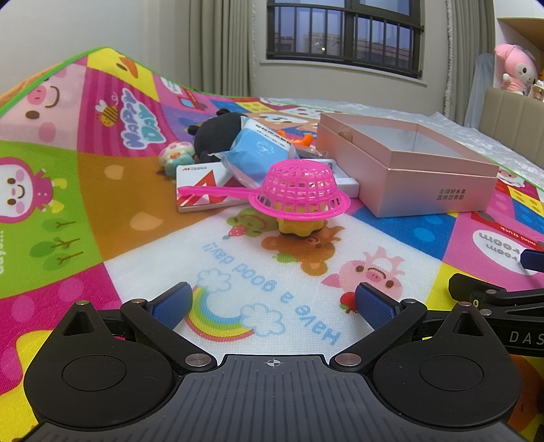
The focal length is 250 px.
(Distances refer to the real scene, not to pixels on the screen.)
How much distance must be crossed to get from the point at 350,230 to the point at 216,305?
0.419 ft

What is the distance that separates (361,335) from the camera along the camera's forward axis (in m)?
0.124

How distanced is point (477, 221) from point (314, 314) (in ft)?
0.791

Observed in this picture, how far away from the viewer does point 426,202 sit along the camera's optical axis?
22.4cm

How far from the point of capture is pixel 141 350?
0.191 feet

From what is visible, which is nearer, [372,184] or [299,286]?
[299,286]

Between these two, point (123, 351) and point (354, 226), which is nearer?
point (123, 351)

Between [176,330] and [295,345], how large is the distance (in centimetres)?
6.5

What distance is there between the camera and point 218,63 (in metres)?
1.648

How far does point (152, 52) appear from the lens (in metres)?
1.053

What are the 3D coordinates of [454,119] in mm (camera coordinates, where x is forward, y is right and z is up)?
(1678, 1592, 923)

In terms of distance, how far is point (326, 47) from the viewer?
66.86 inches

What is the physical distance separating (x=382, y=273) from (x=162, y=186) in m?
0.246

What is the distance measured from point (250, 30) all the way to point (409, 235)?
2.016 meters

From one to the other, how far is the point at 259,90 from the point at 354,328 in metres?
2.084

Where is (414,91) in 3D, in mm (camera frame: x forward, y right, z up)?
(1743, 1222, 1150)

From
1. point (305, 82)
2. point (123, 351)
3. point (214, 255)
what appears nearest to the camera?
point (123, 351)

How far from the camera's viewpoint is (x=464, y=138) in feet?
2.308

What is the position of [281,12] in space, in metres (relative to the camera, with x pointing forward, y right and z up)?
(1.545, 0.066, 1.742)

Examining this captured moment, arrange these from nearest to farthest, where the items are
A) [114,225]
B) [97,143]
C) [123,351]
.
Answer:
[123,351] → [114,225] → [97,143]

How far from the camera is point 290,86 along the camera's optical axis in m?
1.839

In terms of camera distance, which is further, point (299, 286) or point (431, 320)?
point (299, 286)

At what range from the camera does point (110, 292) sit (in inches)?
5.56
